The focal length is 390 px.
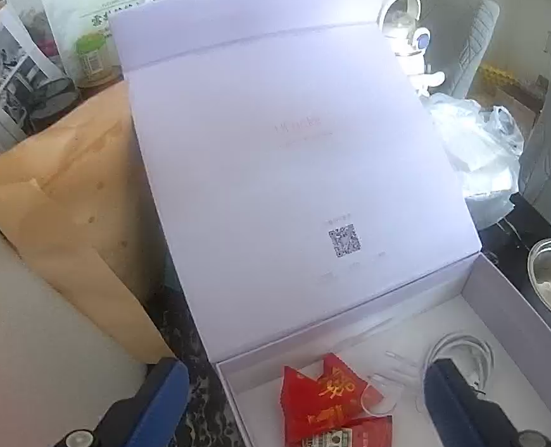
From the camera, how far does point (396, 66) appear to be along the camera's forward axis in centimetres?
30.7

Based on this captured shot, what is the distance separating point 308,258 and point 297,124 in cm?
9.8

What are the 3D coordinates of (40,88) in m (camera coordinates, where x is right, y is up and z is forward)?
(-0.331, 0.193, 0.450)

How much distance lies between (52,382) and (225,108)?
0.221m

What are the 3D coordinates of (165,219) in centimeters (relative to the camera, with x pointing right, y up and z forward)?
(-7.2, 0.4, 25.0)

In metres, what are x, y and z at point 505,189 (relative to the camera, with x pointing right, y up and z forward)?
(0.199, 0.033, 0.297)

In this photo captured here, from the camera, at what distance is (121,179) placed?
26.3 cm

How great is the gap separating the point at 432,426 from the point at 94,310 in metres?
0.256

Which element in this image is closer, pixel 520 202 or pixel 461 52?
pixel 520 202

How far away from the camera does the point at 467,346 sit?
0.916 feet

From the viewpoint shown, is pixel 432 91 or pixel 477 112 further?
pixel 432 91

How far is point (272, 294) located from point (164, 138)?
13.1cm

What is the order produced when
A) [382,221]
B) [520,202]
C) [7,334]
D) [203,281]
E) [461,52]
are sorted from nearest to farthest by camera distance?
[7,334] < [203,281] < [382,221] < [520,202] < [461,52]

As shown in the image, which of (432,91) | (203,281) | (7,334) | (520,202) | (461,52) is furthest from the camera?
(432,91)

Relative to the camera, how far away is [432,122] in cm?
29.9

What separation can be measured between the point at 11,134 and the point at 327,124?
409mm

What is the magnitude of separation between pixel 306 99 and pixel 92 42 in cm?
31.5

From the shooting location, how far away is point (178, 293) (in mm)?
349

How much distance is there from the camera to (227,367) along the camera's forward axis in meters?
0.243

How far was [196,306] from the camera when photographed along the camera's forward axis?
24.1 cm

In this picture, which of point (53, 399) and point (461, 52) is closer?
point (53, 399)

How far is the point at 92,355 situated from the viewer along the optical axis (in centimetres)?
24.3

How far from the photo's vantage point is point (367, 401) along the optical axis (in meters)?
0.250
